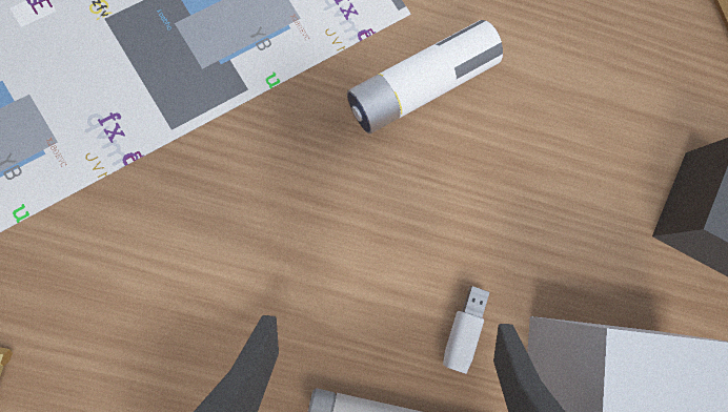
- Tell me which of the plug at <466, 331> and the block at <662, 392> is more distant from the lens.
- the plug
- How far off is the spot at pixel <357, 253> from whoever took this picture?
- 21.2 centimeters
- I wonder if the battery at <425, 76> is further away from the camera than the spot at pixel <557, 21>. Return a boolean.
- false
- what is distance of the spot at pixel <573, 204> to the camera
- 22.4 centimeters
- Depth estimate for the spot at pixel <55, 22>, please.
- 21.7 centimeters
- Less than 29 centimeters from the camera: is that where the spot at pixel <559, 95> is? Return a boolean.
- true
